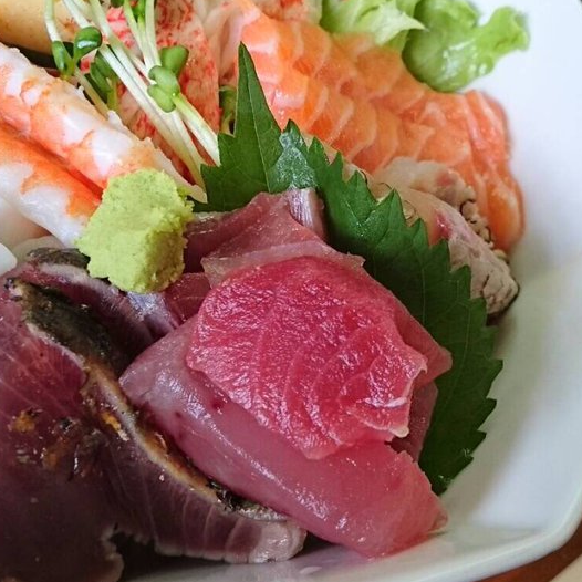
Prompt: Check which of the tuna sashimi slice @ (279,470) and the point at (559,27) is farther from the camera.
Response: The point at (559,27)

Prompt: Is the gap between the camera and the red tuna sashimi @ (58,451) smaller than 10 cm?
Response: No

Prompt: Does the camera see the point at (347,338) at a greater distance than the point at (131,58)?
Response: No

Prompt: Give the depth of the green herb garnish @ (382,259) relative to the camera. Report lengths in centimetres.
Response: ~23 cm

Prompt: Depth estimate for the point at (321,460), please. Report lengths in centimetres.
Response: ~20 cm

